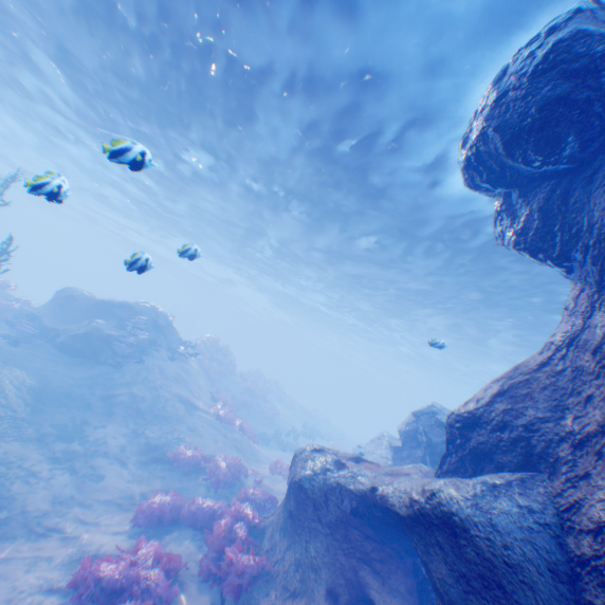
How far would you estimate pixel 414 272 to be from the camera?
818 inches

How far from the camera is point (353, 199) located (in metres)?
15.9

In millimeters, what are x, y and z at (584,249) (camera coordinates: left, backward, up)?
(-4236, -5211, 806)

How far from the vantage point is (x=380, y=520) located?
6854 millimetres

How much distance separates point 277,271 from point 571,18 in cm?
2913

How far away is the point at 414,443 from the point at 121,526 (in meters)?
9.58

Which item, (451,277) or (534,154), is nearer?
(534,154)

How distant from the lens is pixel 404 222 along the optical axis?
16061 millimetres

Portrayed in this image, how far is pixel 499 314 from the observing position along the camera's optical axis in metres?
21.6

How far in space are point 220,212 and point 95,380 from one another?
14.3 meters

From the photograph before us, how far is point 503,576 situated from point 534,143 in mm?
5982

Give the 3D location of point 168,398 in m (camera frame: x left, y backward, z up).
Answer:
(6.37, -15.90, -4.54)

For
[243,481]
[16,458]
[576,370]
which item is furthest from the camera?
[243,481]

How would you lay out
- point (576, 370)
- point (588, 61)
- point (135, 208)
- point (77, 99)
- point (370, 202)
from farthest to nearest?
point (135, 208) → point (77, 99) → point (370, 202) → point (576, 370) → point (588, 61)

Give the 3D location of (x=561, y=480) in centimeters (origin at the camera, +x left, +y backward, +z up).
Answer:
(-350, -469, -242)

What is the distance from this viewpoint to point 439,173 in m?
12.2

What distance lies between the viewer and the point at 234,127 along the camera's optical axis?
1439cm

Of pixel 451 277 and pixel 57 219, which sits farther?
pixel 57 219

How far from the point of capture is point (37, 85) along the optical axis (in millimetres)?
17674

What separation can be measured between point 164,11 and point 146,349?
14522 millimetres

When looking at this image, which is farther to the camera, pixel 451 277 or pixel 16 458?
pixel 451 277

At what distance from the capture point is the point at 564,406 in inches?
209

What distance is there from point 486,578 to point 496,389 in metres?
3.04
